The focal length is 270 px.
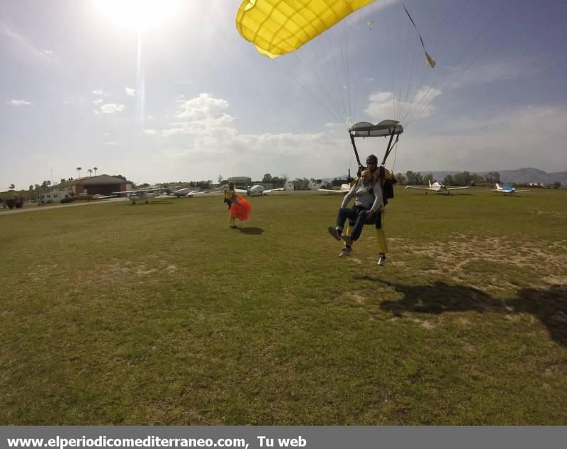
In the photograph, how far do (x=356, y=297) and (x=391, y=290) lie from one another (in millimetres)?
915

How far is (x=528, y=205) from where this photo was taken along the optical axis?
2431 cm

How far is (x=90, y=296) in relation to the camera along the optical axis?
5.89 meters

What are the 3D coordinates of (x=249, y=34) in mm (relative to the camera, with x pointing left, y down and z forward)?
(1136, -6423, 9094)

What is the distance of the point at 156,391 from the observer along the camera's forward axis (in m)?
3.16

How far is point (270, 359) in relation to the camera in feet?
12.1

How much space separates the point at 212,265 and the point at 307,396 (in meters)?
5.25

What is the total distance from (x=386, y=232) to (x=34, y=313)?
11926 millimetres

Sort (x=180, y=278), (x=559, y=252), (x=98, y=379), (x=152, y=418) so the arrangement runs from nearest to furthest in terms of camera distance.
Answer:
1. (x=152, y=418)
2. (x=98, y=379)
3. (x=180, y=278)
4. (x=559, y=252)

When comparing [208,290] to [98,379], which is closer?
[98,379]

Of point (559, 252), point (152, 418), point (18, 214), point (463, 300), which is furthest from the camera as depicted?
point (18, 214)

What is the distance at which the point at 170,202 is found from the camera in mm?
39344

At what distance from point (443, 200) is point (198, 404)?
33732mm

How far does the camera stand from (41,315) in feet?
16.6

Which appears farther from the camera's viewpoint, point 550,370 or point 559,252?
point 559,252

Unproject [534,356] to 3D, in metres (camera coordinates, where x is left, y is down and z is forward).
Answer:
(-3.48, 1.83, 3.74)

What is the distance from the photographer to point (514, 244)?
31.4 ft

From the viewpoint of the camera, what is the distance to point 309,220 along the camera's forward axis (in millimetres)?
16469

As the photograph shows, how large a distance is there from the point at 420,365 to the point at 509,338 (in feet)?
5.90

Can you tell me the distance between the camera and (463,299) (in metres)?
5.44

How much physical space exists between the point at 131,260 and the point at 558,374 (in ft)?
31.7

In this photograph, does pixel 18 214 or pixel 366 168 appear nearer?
pixel 366 168

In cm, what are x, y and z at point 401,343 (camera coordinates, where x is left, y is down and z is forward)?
(-176, 177, 402)
